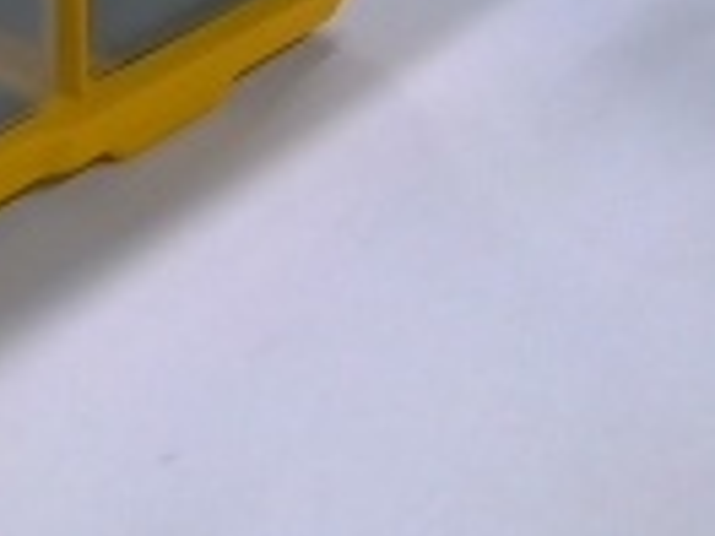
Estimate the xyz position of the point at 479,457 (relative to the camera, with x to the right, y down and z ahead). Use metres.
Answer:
(0.028, 0.046, 0.303)

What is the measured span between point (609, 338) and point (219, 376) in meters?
0.11

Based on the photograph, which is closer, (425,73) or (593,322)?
(593,322)

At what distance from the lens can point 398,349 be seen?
327 mm

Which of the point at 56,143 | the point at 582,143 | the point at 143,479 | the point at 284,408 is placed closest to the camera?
the point at 143,479

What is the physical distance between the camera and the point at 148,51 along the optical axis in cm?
38.3

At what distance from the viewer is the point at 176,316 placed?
323mm

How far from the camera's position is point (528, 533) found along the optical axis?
287mm

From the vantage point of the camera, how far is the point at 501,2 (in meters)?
0.50

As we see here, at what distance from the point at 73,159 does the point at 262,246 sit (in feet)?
0.21

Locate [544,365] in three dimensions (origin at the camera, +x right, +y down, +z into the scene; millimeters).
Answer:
(47, 25, 332)

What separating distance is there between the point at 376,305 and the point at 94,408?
0.290 feet

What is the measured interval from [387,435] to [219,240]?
85 millimetres

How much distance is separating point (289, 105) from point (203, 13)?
44 mm

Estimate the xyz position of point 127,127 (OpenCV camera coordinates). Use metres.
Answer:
(-0.073, -0.045, 0.367)

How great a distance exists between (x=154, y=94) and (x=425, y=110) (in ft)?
0.34

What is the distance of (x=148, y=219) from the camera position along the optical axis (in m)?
0.35

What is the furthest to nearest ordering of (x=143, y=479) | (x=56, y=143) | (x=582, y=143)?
(x=582, y=143)
(x=56, y=143)
(x=143, y=479)

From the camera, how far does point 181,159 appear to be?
381mm

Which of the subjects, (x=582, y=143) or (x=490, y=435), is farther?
(x=582, y=143)

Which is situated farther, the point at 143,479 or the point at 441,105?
the point at 441,105

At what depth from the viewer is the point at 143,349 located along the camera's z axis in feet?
1.02

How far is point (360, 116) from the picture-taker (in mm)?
417
